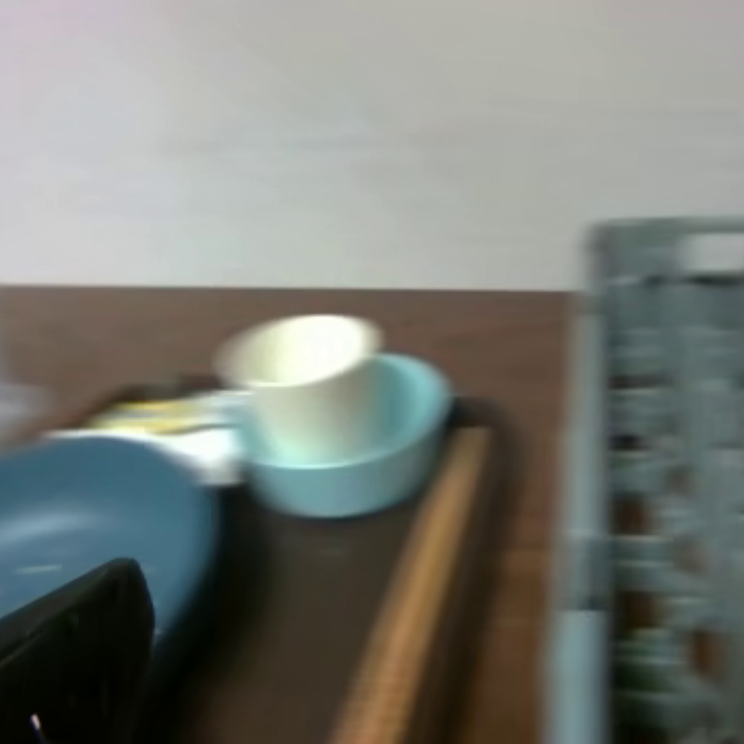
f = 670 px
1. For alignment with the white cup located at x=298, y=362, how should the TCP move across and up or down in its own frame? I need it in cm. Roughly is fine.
Left: 10 cm; down: 8 cm
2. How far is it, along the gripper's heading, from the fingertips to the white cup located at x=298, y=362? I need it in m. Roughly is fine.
0.27 m
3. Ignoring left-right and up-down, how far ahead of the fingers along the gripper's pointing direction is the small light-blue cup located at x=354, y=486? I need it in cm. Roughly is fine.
22 cm
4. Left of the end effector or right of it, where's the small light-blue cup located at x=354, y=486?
Left
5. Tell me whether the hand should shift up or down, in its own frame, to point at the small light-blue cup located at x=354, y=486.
Down
